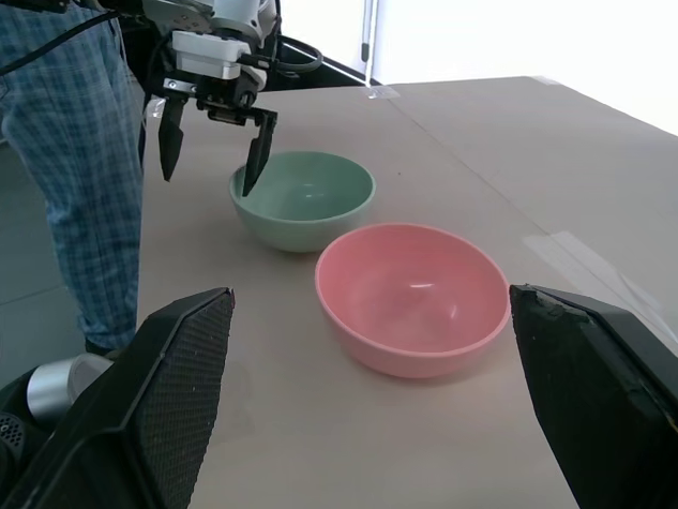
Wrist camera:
Say the depth of the point at (530,205). [m]
0.484 m
What's the depth to the point at (403,292) in m?
0.343 m
If you measured straight from the point at (530,205) to the point at (403,292) with a ruler, what would you get in m?
0.237 m
please estimate depth for the point at (120,324)
[m]
0.959 m
Could you work out the distance between the point at (467,358) and the point at (553,209) in m?
0.306 m
Check the photo: how much farther is the point at (66,66) than the point at (553,209) in m?
0.171 m
